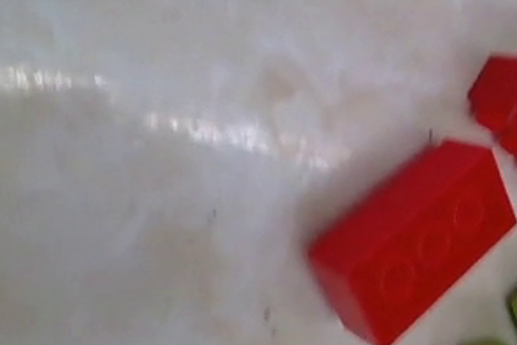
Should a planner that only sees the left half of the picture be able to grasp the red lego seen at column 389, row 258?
no
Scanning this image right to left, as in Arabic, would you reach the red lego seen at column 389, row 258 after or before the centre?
before
